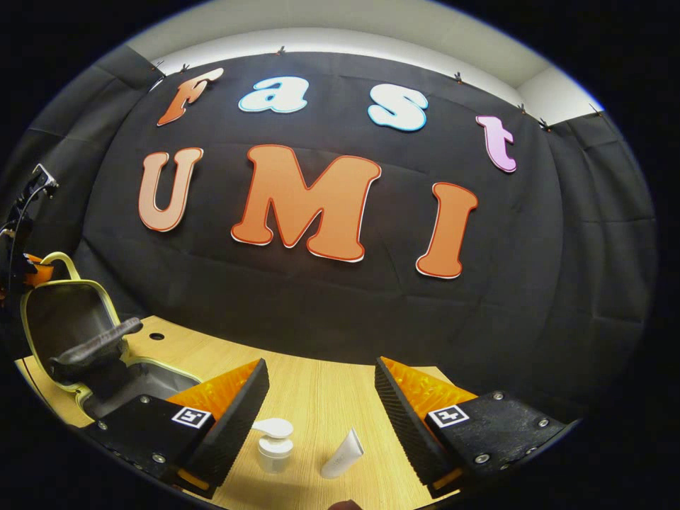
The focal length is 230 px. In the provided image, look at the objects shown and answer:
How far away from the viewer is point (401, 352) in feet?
2.118

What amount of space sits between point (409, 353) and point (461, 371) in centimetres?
27.2

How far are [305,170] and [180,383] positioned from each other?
24.98 inches

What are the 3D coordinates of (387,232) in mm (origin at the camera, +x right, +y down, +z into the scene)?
(120, -64, 569)

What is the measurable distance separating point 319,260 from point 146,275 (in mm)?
590

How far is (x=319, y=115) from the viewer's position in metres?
0.533

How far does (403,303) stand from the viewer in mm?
606

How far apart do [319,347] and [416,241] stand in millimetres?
443

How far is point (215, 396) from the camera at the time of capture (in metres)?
0.081

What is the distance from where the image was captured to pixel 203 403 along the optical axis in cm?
7.2

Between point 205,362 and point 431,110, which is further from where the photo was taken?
point 431,110

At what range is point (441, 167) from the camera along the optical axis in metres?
0.559

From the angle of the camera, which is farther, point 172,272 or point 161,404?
point 172,272

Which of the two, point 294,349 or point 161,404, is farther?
point 294,349

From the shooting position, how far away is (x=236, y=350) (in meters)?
0.585

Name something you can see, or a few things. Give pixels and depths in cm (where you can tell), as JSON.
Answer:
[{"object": "white pump bottle", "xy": [274, 443]}, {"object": "white tube", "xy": [343, 453]}, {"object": "wooden table", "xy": [316, 397], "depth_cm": 45.6}, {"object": "small pale-yellow suitcase", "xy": [49, 316]}]

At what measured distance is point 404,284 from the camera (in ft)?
1.952

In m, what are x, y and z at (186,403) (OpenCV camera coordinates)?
(-0.071, 0.080, 0.067)
